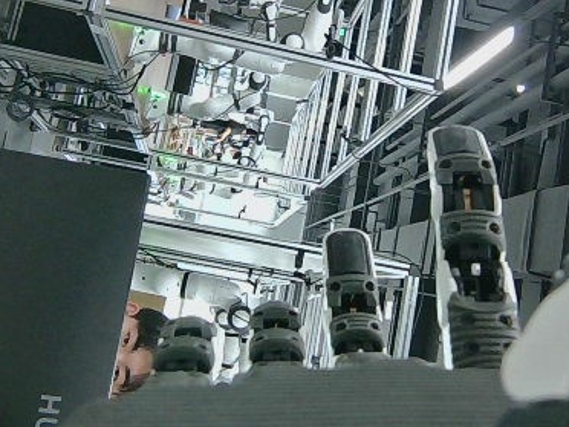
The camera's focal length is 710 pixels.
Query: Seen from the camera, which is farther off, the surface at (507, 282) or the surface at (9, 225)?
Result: The surface at (9, 225)
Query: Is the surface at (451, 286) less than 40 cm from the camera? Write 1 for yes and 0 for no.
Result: 1
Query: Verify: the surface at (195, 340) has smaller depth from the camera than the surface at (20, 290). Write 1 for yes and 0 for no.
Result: 1
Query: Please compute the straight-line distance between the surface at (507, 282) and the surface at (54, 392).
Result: 56.0 cm
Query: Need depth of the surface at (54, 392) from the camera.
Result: 65.6 cm
